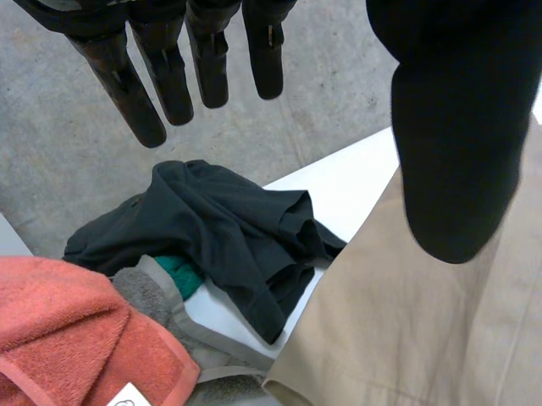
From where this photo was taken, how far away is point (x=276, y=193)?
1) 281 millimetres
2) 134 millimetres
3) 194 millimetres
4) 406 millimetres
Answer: 4) 406 millimetres
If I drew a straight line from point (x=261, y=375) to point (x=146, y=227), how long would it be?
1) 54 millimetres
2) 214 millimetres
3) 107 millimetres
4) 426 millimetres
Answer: 2) 214 millimetres
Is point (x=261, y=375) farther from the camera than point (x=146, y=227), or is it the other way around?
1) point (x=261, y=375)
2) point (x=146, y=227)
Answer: 2) point (x=146, y=227)
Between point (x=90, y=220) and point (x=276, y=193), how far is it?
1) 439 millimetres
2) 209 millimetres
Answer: 1) 439 millimetres
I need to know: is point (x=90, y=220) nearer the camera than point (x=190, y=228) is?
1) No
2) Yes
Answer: 1) No
